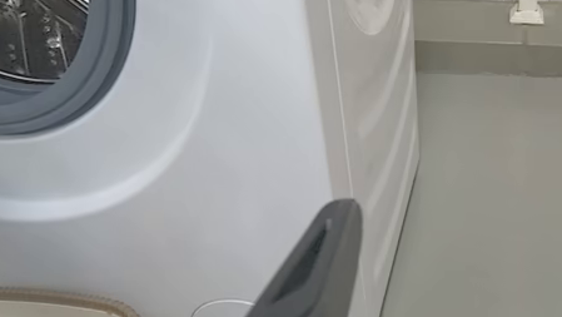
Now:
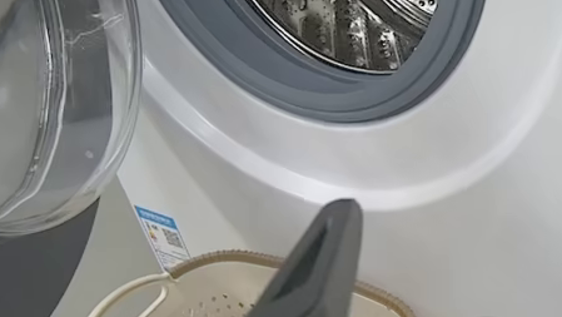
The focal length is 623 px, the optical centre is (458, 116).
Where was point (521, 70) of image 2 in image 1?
[183, 60]
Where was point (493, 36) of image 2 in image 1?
[150, 31]
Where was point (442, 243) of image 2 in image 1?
[146, 238]
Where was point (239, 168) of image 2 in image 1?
out of view
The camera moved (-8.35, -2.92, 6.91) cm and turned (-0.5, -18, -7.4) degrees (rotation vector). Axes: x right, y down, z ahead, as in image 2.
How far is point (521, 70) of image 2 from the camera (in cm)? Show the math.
In image 1: (183, 60)
Lens distortion: small
With the camera's turn undone = (183, 60) rotated by (0.5, 18, 7.4) degrees = (403, 39)
Shift in x = 403 - 521 = -118 px
Pixels from centre = 403 - 458 = -55 px
Depth = (focal length × move right - pixels from centre × move ahead) / shift = (623 × (-8.35) - (-55) × 6.91) / (-118) = (-5202.05 - (-380.05)) / (-118) = -4822 / (-118) = 40.9 cm
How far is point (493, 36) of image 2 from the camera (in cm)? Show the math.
In image 1: (150, 31)
Lens distortion: small
With the camera's turn undone = (150, 31) rotated by (0.5, 18, 7.4) degrees = (378, 10)
Shift in x = 378 - 493 = -115 px
Pixels from centre = 378 - 458 = -80 px
Depth = (focal length × move right - pixels from centre × move ahead) / shift = (623 × (-8.35) - (-80) × 6.91) / (-115) = (-5202.05 - (-552.8)) / (-115) = -4649.25 / (-115) = 40.4 cm
